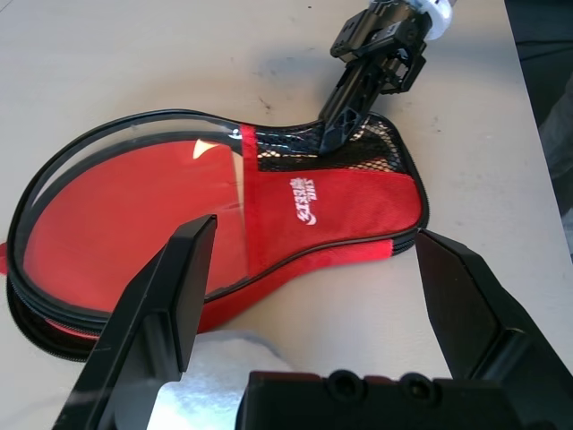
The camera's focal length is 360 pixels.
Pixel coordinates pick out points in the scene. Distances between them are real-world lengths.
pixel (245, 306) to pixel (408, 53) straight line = 21.2 cm
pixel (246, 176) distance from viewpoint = 27.3 cm
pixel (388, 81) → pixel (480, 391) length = 25.1 cm
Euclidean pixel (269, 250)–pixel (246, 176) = 6.5 cm
